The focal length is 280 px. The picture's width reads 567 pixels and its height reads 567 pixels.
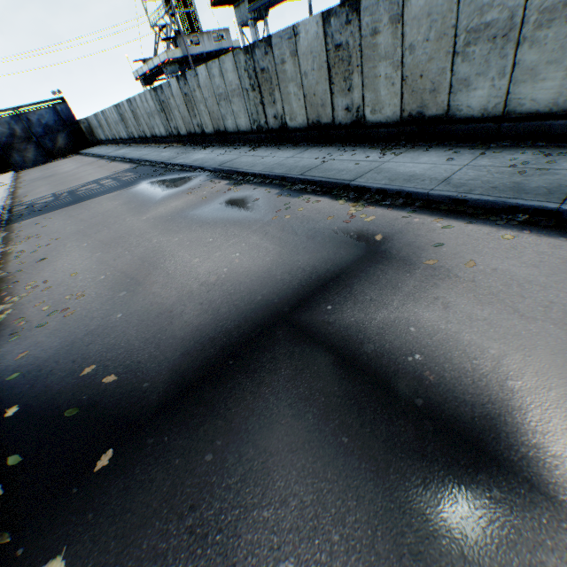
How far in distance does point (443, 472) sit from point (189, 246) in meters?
5.60

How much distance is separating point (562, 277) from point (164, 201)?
32.4 ft

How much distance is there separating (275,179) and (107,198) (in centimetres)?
788

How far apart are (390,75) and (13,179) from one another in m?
36.0

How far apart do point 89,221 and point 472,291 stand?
10989mm

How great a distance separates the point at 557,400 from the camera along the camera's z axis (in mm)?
2240

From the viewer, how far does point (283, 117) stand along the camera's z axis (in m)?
11.1

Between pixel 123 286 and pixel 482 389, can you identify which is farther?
pixel 123 286

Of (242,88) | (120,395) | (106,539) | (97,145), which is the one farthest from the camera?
(97,145)

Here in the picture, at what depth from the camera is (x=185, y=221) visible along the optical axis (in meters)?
7.48

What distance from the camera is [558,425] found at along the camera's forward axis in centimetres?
210

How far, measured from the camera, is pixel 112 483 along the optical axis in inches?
97.2

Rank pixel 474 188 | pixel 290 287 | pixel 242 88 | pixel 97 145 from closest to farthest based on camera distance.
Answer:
pixel 290 287 < pixel 474 188 < pixel 242 88 < pixel 97 145

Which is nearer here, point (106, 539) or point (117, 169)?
point (106, 539)

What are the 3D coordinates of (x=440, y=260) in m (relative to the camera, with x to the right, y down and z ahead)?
(2.17, -0.31, 3.91)

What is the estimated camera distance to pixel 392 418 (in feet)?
7.86

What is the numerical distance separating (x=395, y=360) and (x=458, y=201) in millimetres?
3586

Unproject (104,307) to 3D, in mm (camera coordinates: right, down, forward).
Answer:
(-3050, 416, 4844)

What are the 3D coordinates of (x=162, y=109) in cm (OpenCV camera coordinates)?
(-806, -1161, 1891)

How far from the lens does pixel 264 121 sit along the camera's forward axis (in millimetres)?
12055

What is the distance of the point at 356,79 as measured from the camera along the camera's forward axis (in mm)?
8180

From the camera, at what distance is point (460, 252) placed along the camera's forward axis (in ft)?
13.0

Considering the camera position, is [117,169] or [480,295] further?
[117,169]
